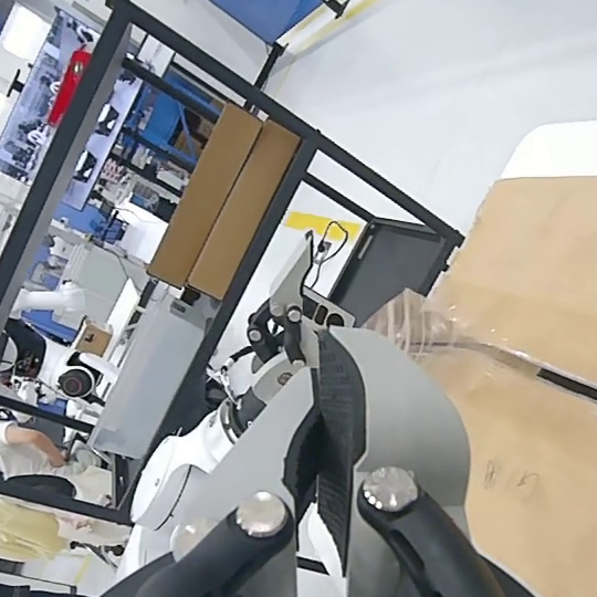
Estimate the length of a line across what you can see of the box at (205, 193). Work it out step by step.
Real size ~ 29.4 cm
Endpoints: (163, 281), (246, 112)
Apparent size = sqrt((246 - 163)**2 + (281 - 112)**2) = 188 px
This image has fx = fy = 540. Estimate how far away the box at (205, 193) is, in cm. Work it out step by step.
Distance from the camera = focal length * real size / apparent size = 540 * 29.4 / 188 = 84.4 cm
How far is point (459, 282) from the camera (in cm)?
36.4
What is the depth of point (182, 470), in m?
0.393
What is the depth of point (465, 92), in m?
1.626
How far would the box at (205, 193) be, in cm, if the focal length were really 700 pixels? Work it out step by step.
Distance from the camera = focal length * real size / apparent size = 700 * 29.4 / 188 = 109.5 cm
